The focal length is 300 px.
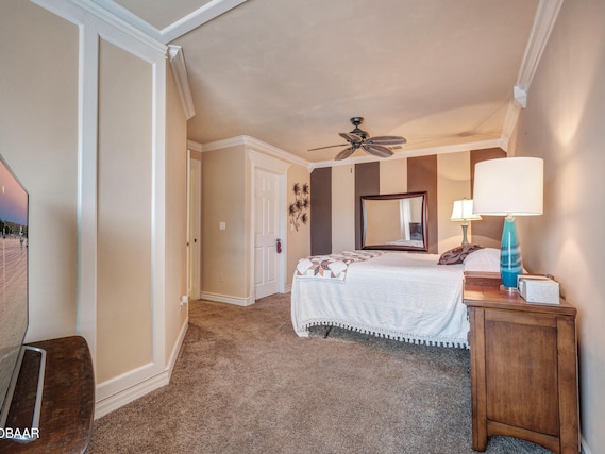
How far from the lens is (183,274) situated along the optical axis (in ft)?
9.82

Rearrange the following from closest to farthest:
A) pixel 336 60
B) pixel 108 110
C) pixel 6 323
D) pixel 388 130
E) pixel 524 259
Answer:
pixel 6 323 → pixel 108 110 → pixel 336 60 → pixel 524 259 → pixel 388 130

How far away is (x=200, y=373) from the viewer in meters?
2.21

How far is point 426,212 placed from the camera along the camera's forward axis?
487 cm

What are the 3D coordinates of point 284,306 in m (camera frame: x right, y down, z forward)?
(-0.26, 1.11, 4.12)

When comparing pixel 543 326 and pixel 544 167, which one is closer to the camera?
pixel 543 326

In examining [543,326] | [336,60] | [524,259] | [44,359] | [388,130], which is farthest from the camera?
[388,130]

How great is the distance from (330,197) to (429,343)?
350 cm

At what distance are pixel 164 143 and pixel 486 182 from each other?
2.06 meters

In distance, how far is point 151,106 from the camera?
201 centimetres

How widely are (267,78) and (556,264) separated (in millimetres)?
2486

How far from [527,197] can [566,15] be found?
98 centimetres

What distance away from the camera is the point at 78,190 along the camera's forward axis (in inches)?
62.3

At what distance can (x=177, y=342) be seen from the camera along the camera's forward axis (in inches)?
99.7

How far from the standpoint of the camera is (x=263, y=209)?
4720 millimetres

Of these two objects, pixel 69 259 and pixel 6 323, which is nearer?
pixel 6 323

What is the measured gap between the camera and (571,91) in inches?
61.0

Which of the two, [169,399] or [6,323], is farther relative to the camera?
[169,399]

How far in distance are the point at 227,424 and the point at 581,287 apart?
1.93 meters

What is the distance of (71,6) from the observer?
1.56 metres

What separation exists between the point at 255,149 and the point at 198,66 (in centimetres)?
204

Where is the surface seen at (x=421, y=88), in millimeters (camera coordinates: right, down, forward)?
(1111, -1295, 2810)

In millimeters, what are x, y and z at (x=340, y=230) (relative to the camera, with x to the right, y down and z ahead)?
(718, 59, 5635)
